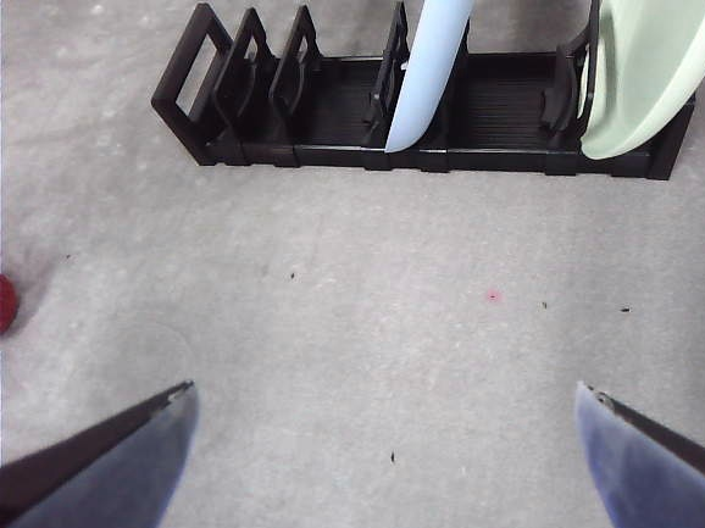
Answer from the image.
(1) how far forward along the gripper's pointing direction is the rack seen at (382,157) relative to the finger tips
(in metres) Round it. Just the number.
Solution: 0.34
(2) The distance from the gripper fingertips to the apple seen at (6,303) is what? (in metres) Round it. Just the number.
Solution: 0.45
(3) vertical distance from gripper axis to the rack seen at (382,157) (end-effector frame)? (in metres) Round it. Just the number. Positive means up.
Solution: +0.01
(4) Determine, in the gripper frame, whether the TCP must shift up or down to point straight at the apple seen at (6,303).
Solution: down
